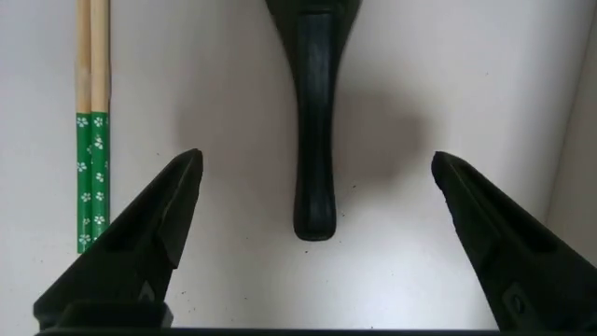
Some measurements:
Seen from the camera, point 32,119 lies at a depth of 16 cm.
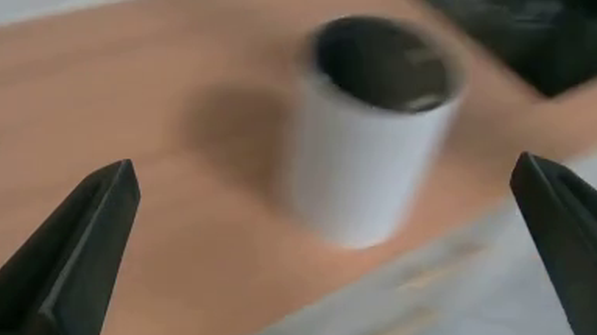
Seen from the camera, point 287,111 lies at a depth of 69 cm.
